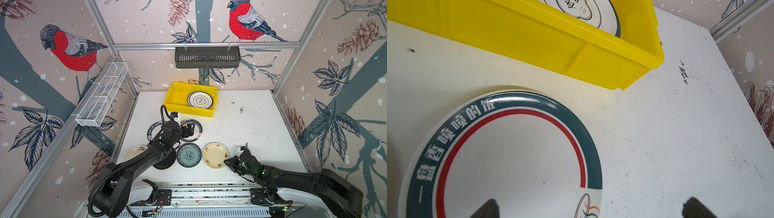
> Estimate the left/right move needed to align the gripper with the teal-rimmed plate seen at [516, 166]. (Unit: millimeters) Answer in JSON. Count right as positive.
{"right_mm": -76}
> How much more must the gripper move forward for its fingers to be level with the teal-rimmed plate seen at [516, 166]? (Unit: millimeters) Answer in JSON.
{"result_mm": 95}
